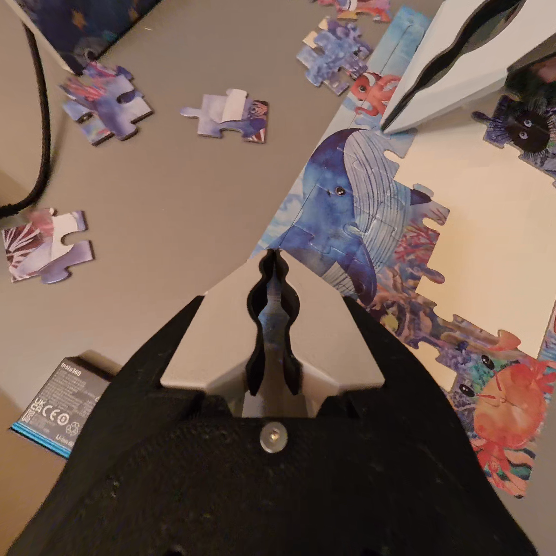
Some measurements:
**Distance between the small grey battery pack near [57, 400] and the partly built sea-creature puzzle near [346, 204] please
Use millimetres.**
Around 205 millimetres.

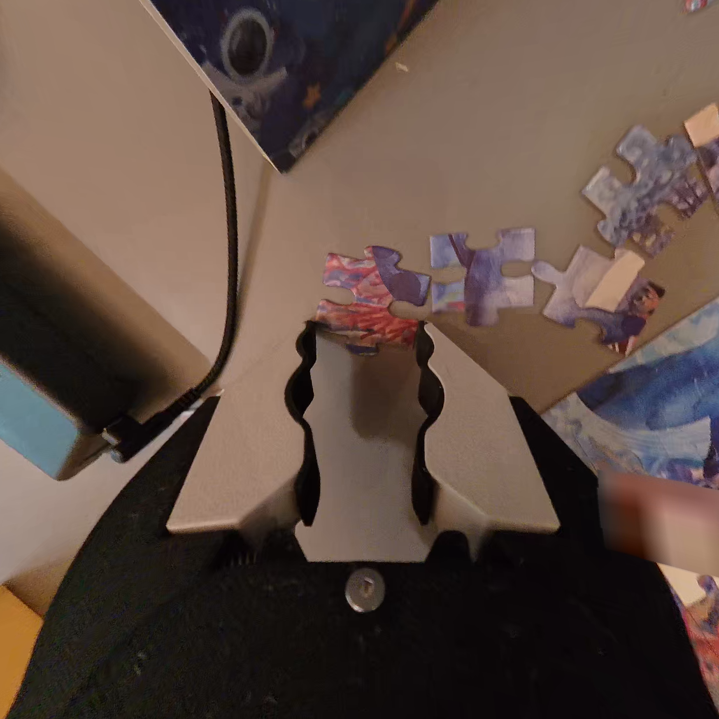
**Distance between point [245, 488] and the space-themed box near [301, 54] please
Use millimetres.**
Around 127 millimetres.

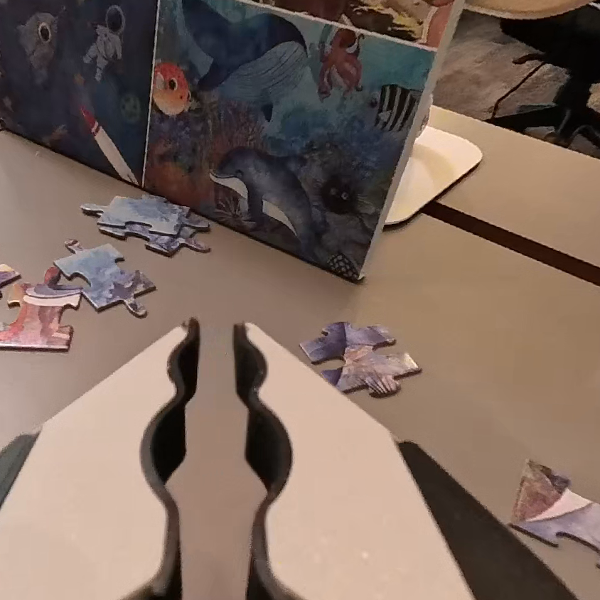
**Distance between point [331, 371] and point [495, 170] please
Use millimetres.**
Around 261 millimetres.

